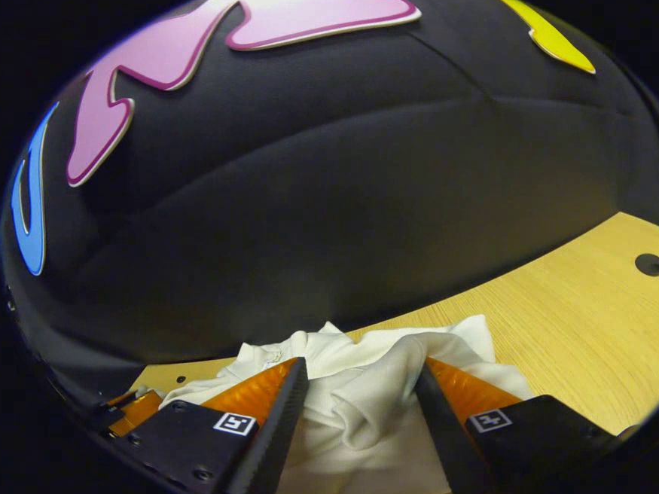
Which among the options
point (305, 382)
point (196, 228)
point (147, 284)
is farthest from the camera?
point (147, 284)

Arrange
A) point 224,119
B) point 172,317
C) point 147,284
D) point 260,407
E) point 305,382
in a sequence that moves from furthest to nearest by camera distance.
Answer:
point 172,317, point 147,284, point 224,119, point 305,382, point 260,407

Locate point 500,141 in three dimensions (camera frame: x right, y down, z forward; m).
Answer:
(0.152, -0.113, 0.162)

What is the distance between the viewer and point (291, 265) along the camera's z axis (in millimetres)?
231

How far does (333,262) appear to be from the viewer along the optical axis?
0.232 metres

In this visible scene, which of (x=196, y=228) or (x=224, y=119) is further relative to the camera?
(x=196, y=228)

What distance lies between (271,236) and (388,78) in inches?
6.94

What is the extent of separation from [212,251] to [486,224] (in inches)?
10.88

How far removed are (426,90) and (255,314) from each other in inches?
12.28

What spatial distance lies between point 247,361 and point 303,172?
29.7cm

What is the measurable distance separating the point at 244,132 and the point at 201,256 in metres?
0.136

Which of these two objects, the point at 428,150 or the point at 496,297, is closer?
the point at 428,150

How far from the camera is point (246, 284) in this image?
24.3cm

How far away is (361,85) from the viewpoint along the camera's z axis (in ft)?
0.456

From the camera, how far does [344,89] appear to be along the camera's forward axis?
141 mm

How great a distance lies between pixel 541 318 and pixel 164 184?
15.32 inches

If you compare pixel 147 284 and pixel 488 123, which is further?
pixel 147 284

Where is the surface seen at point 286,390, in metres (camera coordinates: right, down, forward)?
(-0.023, 0.078, 0.098)

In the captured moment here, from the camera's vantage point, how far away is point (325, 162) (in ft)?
0.571

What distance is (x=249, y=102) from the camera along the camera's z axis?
5.56 inches

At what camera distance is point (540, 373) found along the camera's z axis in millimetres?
117

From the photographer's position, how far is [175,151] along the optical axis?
15.4 cm

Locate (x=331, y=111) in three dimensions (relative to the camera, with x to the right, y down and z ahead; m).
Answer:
(-0.001, -0.111, 0.151)
